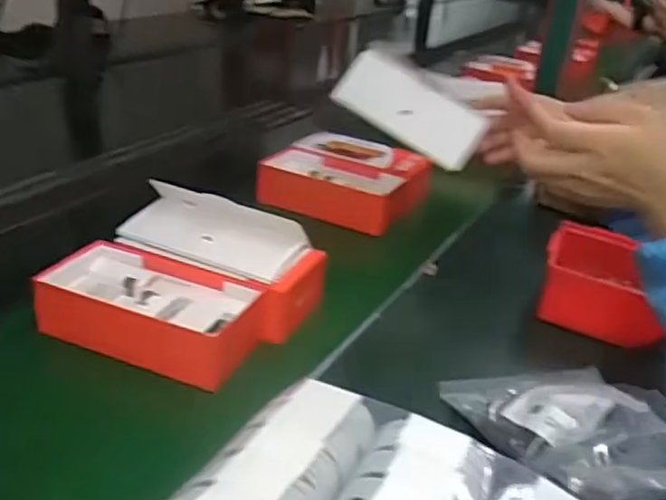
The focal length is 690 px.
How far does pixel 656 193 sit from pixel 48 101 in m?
1.22

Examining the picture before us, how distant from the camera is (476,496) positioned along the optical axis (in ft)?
1.15

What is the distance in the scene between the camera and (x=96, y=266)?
638 mm

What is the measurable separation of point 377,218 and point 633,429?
0.43 metres

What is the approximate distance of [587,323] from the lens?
0.68 meters

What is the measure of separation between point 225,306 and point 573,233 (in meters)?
0.39

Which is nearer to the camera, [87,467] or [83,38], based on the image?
[87,467]

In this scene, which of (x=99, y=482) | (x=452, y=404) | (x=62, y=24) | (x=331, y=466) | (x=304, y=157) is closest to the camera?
(x=331, y=466)

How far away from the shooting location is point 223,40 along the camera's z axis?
2359 millimetres

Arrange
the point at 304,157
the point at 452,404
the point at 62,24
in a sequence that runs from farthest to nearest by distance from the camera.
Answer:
the point at 62,24, the point at 304,157, the point at 452,404

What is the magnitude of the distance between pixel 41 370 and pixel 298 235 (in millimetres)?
250

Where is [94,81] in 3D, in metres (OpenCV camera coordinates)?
(-0.505, -0.355, 1.458)

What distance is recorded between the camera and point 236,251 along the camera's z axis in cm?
64.3

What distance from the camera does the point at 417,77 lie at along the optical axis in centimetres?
79.6

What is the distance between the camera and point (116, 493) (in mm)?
489

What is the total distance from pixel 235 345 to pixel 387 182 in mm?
407

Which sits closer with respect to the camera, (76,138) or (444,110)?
(444,110)

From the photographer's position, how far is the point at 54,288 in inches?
22.66

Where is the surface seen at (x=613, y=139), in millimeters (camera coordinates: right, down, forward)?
(202, -79, 496)

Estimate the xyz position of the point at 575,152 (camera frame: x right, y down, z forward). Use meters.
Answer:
(0.180, -0.072, 0.511)

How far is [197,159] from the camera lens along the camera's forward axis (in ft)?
3.82

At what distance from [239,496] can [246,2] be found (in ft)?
7.03
